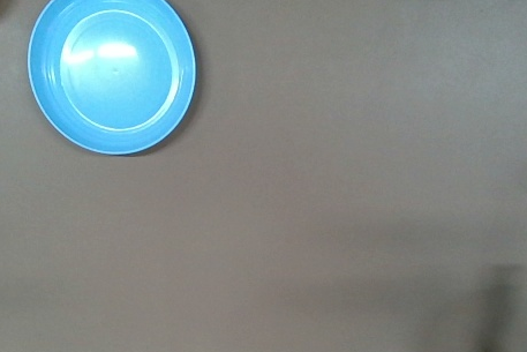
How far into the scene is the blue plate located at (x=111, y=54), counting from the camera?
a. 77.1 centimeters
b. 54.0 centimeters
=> b.
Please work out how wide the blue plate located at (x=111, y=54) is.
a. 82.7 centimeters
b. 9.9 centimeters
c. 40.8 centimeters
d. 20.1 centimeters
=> d.
